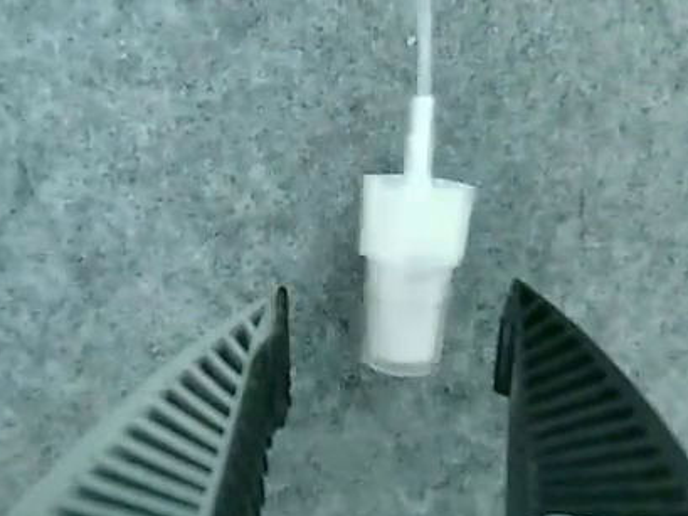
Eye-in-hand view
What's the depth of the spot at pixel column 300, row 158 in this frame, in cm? The spot at pixel column 300, row 158 sits about 16.3 cm away.
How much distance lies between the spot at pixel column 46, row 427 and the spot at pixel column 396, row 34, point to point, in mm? Around 112 mm.
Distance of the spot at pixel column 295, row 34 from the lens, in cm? I'd estimate 15.7 cm.
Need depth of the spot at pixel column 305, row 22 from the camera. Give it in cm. 15.7 cm from the camera.
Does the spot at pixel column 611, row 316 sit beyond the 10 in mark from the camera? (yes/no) No
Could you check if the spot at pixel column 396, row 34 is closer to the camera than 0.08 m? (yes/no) No
